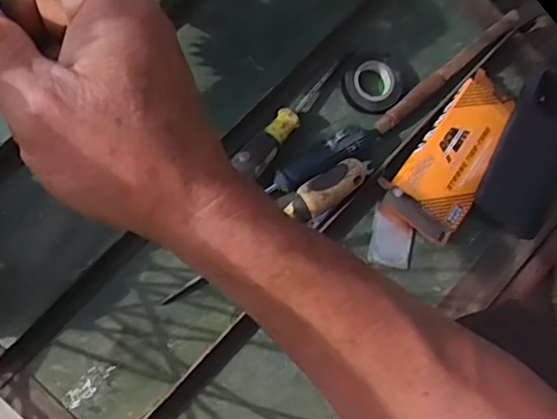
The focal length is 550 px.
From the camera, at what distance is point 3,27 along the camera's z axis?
202 mm

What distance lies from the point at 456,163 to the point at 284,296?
0.346 meters

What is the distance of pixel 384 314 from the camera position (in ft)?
0.759

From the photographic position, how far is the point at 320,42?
0.523m

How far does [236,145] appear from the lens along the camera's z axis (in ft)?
1.632

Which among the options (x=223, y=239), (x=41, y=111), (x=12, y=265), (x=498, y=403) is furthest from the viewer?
(x=12, y=265)

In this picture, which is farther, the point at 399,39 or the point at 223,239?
the point at 399,39

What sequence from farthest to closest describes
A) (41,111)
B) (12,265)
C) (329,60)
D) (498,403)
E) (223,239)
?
(329,60), (12,265), (498,403), (223,239), (41,111)

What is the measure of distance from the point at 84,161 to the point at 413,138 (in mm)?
389

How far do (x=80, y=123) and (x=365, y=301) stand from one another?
5.09 inches

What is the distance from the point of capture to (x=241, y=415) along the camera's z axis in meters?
0.491

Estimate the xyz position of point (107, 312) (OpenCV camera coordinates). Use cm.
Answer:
(-14.9, 9.0, 48.4)

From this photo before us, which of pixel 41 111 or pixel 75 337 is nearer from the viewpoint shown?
pixel 41 111

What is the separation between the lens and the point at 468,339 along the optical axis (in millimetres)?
246

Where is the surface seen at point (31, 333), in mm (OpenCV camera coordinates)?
(-208, 105, 469)

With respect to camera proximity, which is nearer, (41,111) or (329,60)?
(41,111)

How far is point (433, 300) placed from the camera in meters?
0.531

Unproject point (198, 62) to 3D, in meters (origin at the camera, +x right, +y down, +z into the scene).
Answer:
(-0.075, -0.138, 0.518)

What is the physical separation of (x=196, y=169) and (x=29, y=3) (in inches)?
3.99

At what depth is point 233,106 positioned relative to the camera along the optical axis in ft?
1.653

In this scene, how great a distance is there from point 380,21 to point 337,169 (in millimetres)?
166

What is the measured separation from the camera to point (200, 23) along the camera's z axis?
1.729 ft

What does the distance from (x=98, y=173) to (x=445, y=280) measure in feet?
1.359
